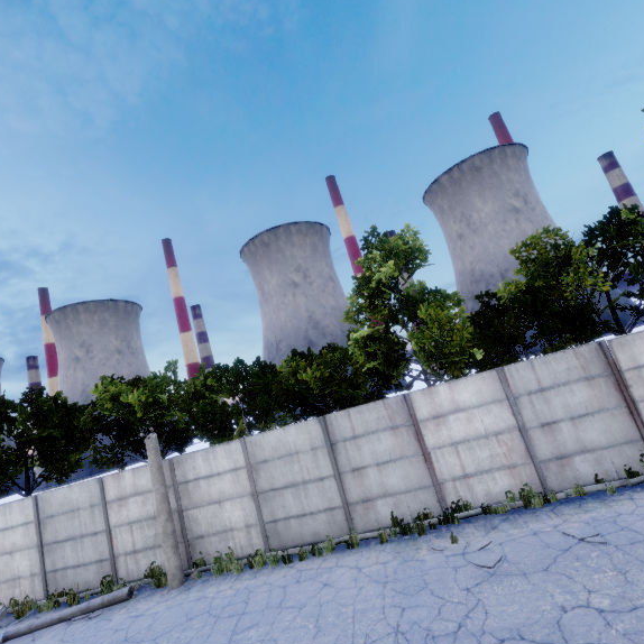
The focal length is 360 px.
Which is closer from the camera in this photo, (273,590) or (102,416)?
(273,590)

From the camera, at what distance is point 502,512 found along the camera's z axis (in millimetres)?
10262

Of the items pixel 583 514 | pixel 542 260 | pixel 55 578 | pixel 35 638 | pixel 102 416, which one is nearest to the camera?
pixel 583 514

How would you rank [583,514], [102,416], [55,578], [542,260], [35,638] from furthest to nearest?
[102,416], [542,260], [55,578], [35,638], [583,514]

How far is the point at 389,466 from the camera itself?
11.6m

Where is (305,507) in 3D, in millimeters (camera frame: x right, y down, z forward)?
(-552, 6053, 11757)

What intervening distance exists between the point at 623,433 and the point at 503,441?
3.11 m

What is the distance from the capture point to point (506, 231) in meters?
77.0

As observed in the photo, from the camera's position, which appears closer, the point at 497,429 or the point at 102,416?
the point at 497,429

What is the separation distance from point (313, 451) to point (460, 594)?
18.5 feet

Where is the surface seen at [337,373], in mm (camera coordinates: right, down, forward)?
(588, 2079, 14650)

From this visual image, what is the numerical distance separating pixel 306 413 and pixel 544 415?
915cm

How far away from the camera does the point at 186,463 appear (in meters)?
12.7

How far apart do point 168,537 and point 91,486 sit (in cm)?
433

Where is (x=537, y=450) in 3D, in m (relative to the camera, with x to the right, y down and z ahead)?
(6.29, 3.76, 10.81)

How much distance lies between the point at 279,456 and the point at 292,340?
67.5 metres

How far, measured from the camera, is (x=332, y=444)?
11997 mm

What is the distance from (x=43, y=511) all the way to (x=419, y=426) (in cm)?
1450

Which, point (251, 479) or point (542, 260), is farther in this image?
point (542, 260)

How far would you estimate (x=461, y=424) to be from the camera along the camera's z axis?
1133cm

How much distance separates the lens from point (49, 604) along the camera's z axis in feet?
39.4

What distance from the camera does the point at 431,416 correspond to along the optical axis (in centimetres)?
1154

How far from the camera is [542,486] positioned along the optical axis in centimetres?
1069
